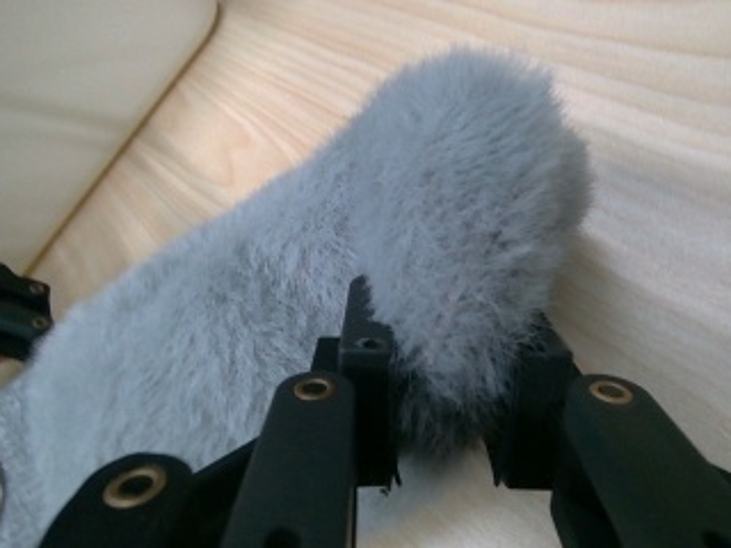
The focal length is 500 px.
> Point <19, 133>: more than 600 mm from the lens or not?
nope
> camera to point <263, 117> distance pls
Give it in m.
0.250
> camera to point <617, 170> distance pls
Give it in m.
0.143
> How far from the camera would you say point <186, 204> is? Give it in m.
0.258
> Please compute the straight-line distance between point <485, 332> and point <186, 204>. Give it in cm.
21.5
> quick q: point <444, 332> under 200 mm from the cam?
yep
